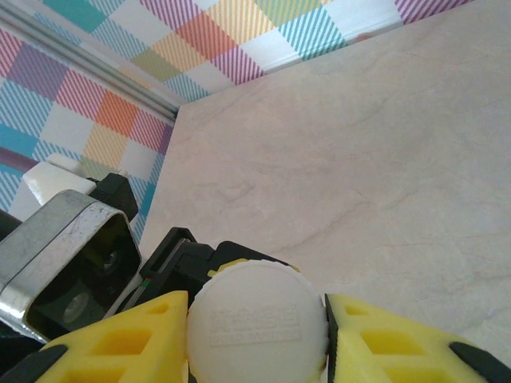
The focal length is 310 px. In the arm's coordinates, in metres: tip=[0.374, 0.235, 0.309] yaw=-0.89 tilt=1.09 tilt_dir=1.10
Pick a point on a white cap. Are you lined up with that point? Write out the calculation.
White cap: at (256, 330)
Where the gripper would land if lowered vertically: (256, 310)
Error right in the picture ~ 0.007 m
Error up in the picture ~ -0.006 m
Picture right, in the arm's axes = (cos(yaw), sin(yaw)) = (cos(-0.89), sin(-0.89)) = (0.629, -0.777)
Picture up, in the arm's axes = (-sin(yaw), cos(yaw)) = (0.777, 0.629)
Move = error right * picture right + error up * picture up = 0.007 * (0.629, -0.777) + (-0.006) * (0.777, 0.629) = (0.000, -0.009) m
Goal = tip + move = (0.374, 0.235) + (0.000, -0.009) = (0.374, 0.226) m
Length of the move = sqrt(0.000**2 + (-0.009)**2) = 0.009 m
Lined up (within 0.02 m)? 0.009 < 0.02, so yes
